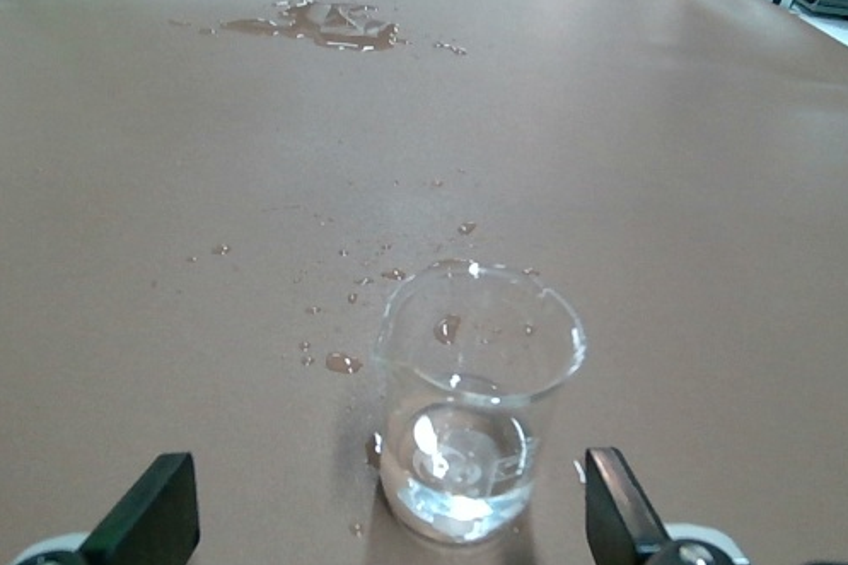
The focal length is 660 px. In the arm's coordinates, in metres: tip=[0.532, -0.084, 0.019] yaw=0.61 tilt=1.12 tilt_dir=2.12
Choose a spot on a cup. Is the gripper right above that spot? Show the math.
Cup: at (476, 350)
Spot straight below the gripper: (383, 537)
Error right in the image ≈ 0.030 m
Error up in the image ≈ 0.074 m
Image right, in the arm's axes = (cos(yaw), sin(yaw)) = (cos(0.61), sin(0.61)) = (0.820, 0.573)
Image up, in the arm's axes = (-sin(yaw), cos(yaw)) = (-0.573, 0.820)
Move = error right * image right + error up * image up = 0.030 * (0.820, 0.573) + 0.074 * (-0.573, 0.820) = (-0.018, 0.078) m
Target = tip + move = (0.532, -0.084) + (-0.018, 0.078) = (0.514, -0.006) m
Length of the move = sqrt((-0.018)^2 + 0.078^2) = 0.080 m
Lined up (within 0.02 m)? 0.080 >= 0.02, so no
